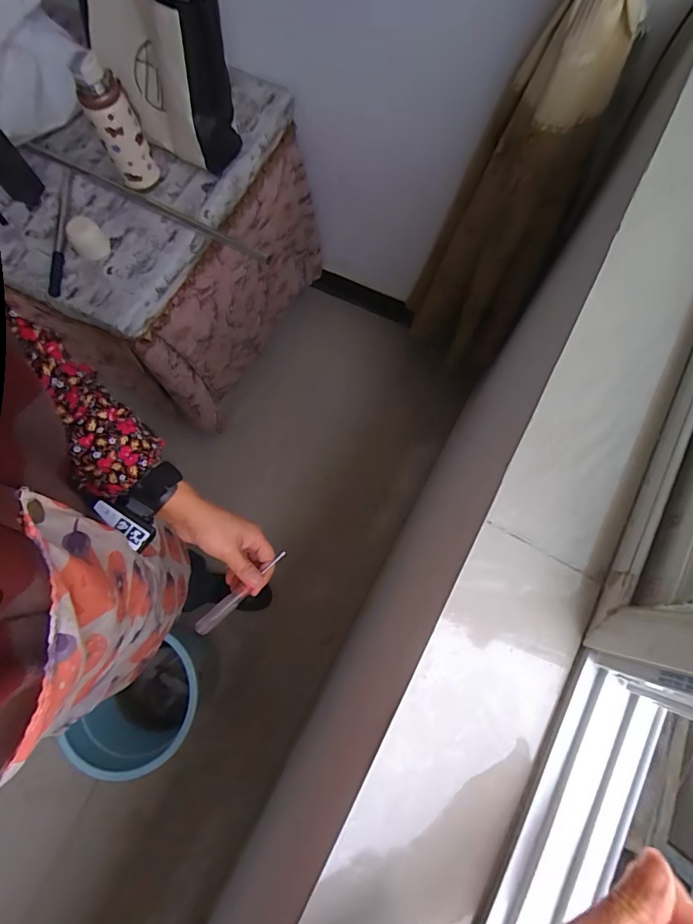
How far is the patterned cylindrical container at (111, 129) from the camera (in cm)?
81.0
